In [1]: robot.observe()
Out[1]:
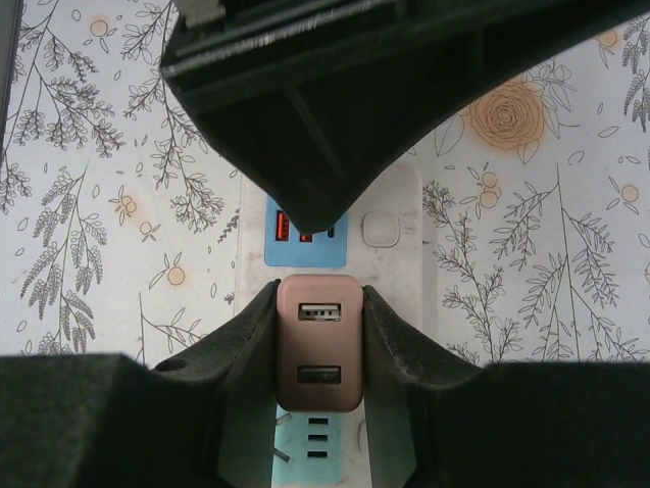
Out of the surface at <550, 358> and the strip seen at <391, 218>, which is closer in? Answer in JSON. {"answer": "strip seen at <391, 218>"}
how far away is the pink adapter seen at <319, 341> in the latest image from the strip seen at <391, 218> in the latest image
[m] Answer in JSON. {"answer_m": 0.072}
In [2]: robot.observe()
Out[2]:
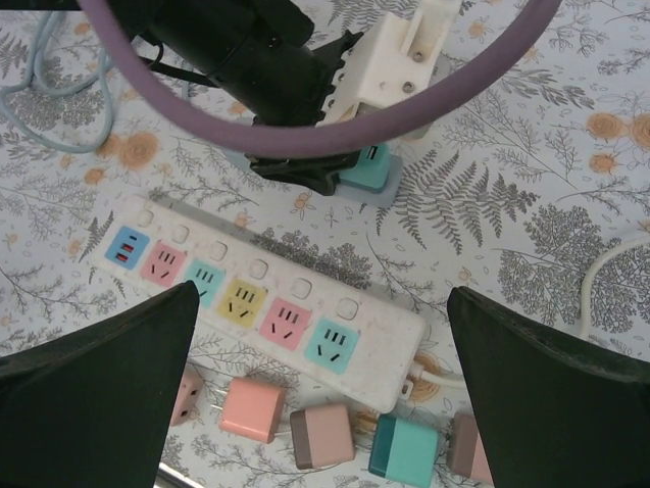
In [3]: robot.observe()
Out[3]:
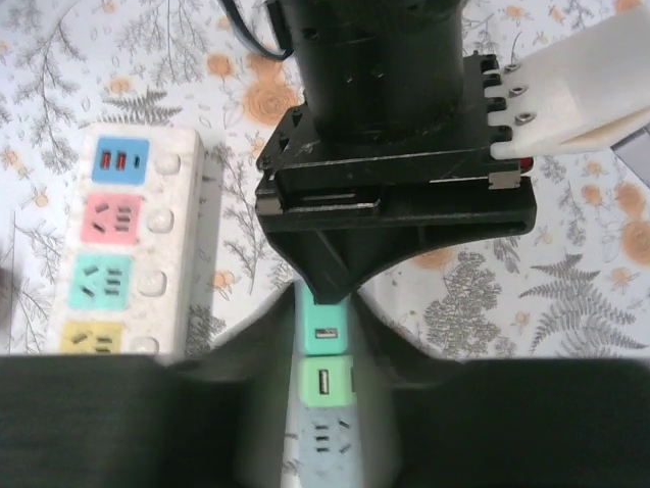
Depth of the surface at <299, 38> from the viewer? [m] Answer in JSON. {"answer_m": 0.122}
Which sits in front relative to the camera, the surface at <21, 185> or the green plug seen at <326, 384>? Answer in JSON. {"answer": "green plug seen at <326, 384>"}
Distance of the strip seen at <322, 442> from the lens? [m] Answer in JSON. {"answer_m": 0.245}
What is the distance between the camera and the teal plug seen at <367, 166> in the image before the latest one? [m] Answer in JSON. {"answer_m": 0.334}
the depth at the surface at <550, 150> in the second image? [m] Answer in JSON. {"answer_m": 0.366}
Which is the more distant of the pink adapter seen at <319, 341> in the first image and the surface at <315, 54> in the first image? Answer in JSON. {"answer": "pink adapter seen at <319, 341> in the first image"}
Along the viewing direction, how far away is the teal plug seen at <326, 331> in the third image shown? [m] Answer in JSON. {"answer_m": 0.219}
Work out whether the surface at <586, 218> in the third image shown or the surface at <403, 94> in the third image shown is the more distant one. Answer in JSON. {"answer": "surface at <586, 218> in the third image shown"}
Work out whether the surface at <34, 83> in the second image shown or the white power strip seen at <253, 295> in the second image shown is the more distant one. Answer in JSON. {"answer": "surface at <34, 83> in the second image shown"}
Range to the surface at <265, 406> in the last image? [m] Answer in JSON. {"answer_m": 0.078}
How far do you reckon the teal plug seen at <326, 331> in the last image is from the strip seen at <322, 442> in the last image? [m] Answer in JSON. {"answer_m": 0.079}
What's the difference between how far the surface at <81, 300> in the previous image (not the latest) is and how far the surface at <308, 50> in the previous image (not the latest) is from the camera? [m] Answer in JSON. {"answer_m": 0.137}
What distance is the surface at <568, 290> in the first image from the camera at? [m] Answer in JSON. {"answer_m": 0.201}
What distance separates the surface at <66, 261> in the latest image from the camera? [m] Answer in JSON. {"answer_m": 0.251}
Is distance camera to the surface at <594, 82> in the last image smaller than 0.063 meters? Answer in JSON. {"answer": false}
